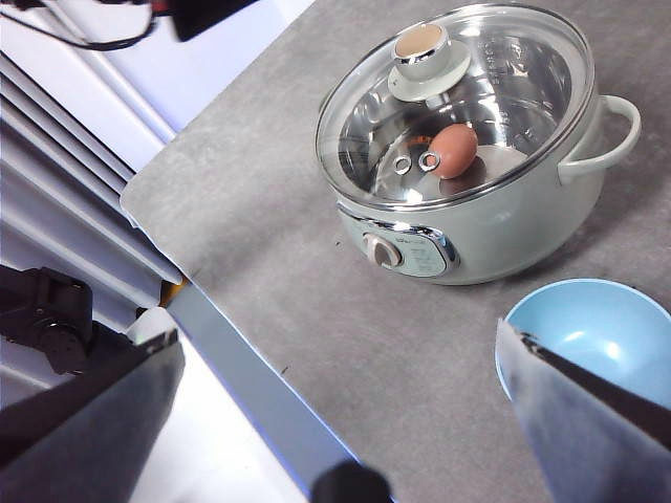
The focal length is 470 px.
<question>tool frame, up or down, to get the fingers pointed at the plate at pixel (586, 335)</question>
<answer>down</answer>
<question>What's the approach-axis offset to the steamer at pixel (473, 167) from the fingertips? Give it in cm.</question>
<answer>36.4 centimetres</answer>
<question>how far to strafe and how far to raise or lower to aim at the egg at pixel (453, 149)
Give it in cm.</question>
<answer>right: 10.2 centimetres / up: 0.1 centimetres</answer>
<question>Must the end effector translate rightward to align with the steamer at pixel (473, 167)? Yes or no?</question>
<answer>yes</answer>
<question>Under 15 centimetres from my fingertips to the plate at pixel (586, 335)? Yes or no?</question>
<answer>no</answer>
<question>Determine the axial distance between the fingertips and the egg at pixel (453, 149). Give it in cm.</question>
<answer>32.6 centimetres</answer>
